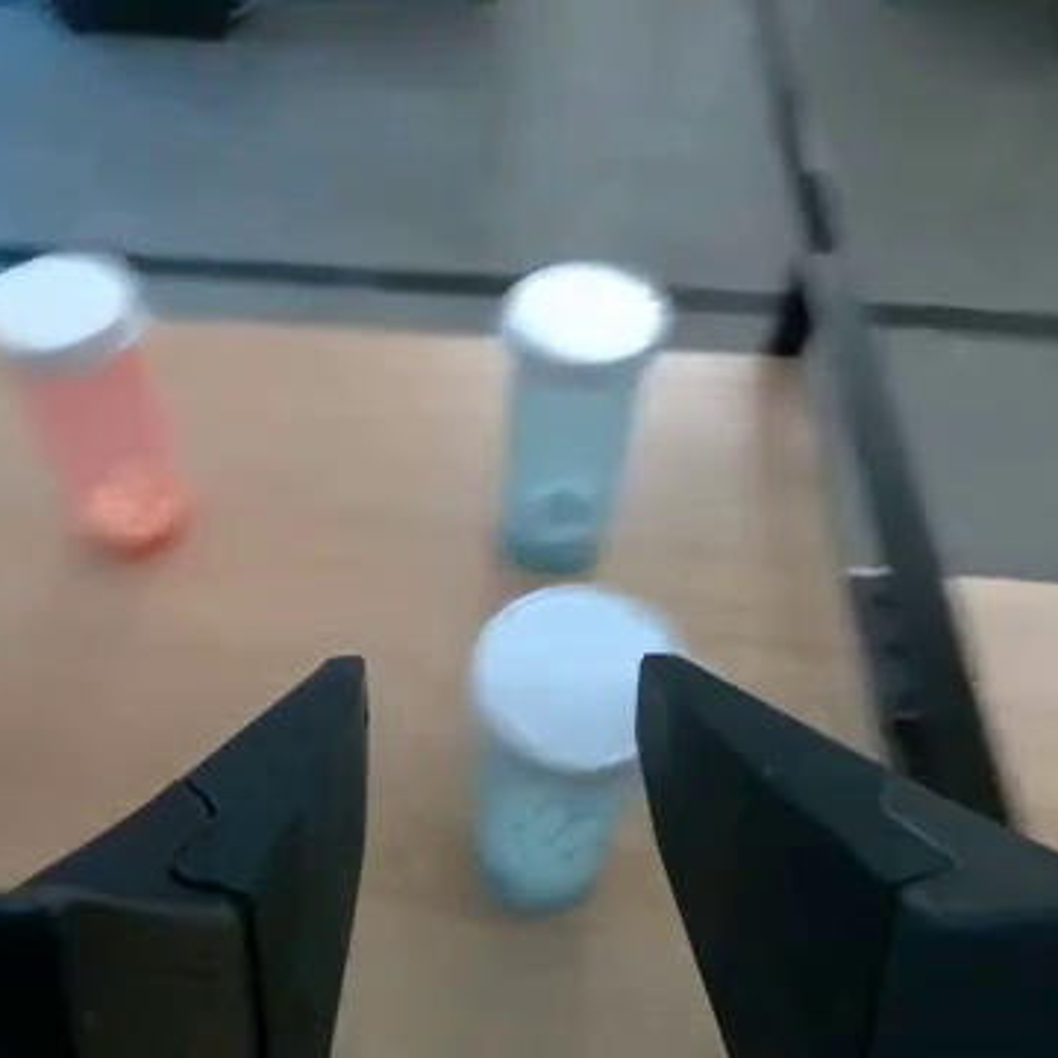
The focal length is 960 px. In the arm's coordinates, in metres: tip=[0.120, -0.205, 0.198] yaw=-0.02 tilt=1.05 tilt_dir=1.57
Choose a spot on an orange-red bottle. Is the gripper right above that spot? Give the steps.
Orange-red bottle: at (60, 312)
Going straight down, the gripper lands at: (515, 737)
Error right in the image ≈ -0.074 m
Error up in the image ≈ 0.076 m
Image right, in the arm's axes = (cos(yaw), sin(yaw)) = (cos(-0.02), sin(-0.02)) = (1.000, -0.020)
Image up, in the arm's axes = (-sin(yaw), cos(yaw)) = (0.020, 1.000)
Move = error right * image right + error up * image up = -0.074 * (1.000, -0.020) + 0.076 * (0.020, 1.000) = (-0.072, 0.077) m
New position = tip + move = (0.120, -0.205) + (-0.072, 0.077) = (0.048, -0.128) m
Distance to move = sqrt((-0.072)^2 + 0.077^2) = 0.105 m
Lined up (within 0.02 m)? 0.105 >= 0.02, so no
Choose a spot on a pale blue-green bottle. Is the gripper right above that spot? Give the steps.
Pale blue-green bottle: at (589, 312)
Going straight down, the gripper lands at: (515, 737)
Error right in the image ≈ 0.016 m
Error up in the image ≈ 0.077 m
Image right, in the arm's axes = (cos(yaw), sin(yaw)) = (cos(-0.02), sin(-0.02)) = (1.000, -0.020)
Image up, in the arm's axes = (-sin(yaw), cos(yaw)) = (0.020, 1.000)
Move = error right * image right + error up * image up = 0.016 * (1.000, -0.020) + 0.077 * (0.020, 1.000) = (0.018, 0.077) m
New position = tip + move = (0.120, -0.205) + (0.018, 0.077) = (0.138, -0.128) m
Distance to move = sqrt(0.018^2 + 0.077^2) = 0.079 m
Lined up (within 0.02 m)? 0.079 >= 0.02, so no
